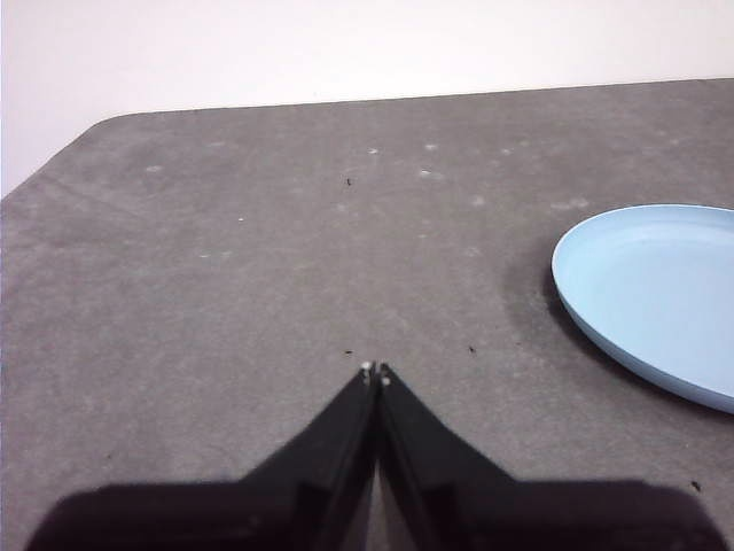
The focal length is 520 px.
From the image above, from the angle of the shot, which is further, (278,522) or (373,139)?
(373,139)

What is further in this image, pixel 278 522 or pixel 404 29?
pixel 404 29

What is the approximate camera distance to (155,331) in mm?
330

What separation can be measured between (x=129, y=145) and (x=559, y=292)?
1.761 feet

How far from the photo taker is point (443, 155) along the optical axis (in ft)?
1.82

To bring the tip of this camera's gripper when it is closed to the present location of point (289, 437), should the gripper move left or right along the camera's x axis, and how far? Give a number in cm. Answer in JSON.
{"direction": "left", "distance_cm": 4.2}

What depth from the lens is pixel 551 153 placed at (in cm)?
54.6

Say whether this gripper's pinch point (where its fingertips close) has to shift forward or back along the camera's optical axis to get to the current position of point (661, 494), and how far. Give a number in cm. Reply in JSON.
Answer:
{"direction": "back", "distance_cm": 7.6}

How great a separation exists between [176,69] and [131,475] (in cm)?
61.3

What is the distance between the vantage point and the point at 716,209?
0.38m

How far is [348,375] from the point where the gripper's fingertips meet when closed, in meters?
0.16

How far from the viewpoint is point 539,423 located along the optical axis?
10.13 inches

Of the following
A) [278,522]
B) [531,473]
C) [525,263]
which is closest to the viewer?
[278,522]

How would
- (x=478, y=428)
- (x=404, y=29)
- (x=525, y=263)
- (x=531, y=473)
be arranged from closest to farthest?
(x=531, y=473), (x=478, y=428), (x=525, y=263), (x=404, y=29)

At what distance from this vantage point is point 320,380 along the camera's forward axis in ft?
0.94

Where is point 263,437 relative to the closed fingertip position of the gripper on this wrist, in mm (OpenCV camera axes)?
(-55, 53, 124)

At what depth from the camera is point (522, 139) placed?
58.5 cm

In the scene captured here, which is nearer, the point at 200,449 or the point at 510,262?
the point at 200,449

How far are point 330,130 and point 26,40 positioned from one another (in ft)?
1.37

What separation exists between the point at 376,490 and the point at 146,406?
0.13m

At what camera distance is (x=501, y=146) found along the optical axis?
0.57 meters

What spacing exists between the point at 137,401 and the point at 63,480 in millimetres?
50

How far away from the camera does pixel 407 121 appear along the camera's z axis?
65.6 centimetres

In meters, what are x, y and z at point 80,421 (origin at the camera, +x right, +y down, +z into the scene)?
(-0.152, 0.075, 0.270)

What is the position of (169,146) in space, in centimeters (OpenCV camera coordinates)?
(-24.2, -15.2, 61.2)

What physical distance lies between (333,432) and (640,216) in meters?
0.36

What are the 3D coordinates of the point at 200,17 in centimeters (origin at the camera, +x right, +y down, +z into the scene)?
(-22.6, -33.3, 67.5)
